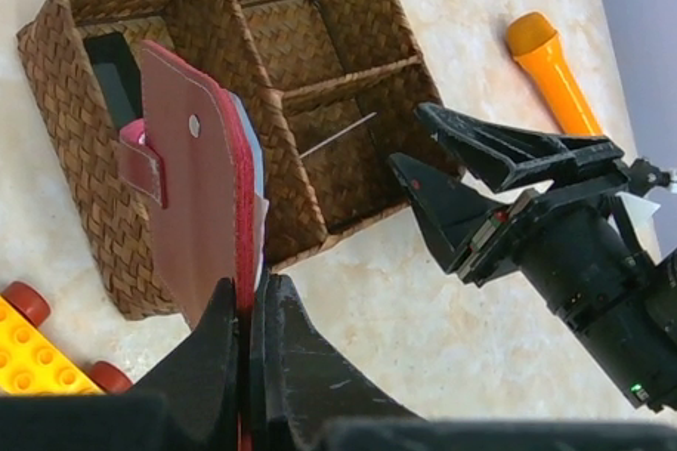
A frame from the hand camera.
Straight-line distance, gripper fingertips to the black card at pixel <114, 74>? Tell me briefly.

Estimated at 30.1 cm.

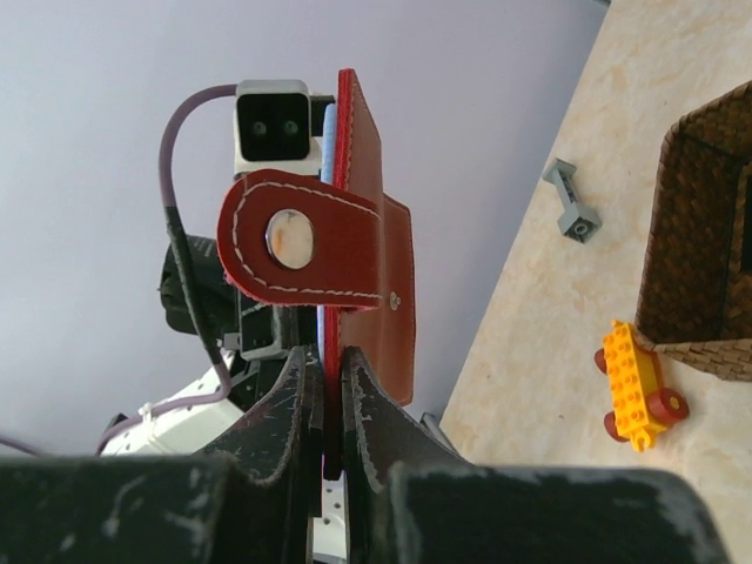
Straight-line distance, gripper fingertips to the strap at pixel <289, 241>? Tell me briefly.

Estimated at 5.1 cm.

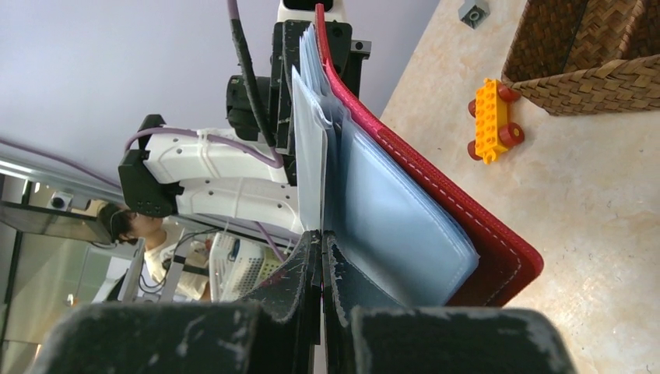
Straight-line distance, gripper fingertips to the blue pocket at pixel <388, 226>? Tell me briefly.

Estimated at 4.6 cm.

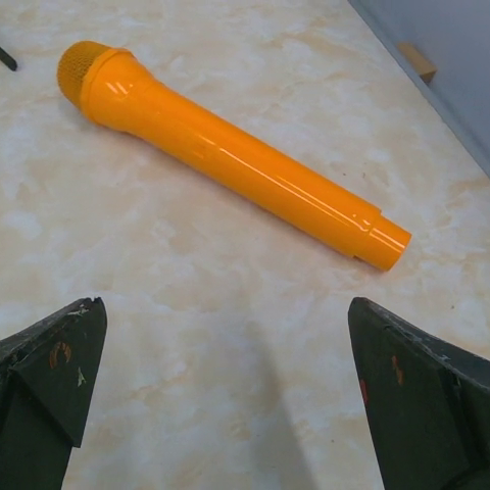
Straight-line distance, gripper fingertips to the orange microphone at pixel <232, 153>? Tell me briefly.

Estimated at 12.4 cm.

